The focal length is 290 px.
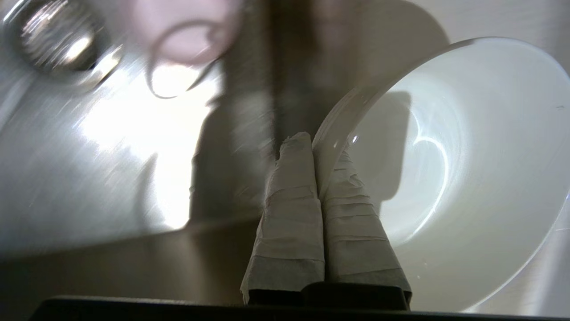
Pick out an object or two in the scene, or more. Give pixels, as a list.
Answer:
- strainer [58,40]
- pink bowl [187,26]
- pale mint-white bowl [467,155]

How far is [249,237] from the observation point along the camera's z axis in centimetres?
41.8

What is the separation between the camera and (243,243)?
40.8cm
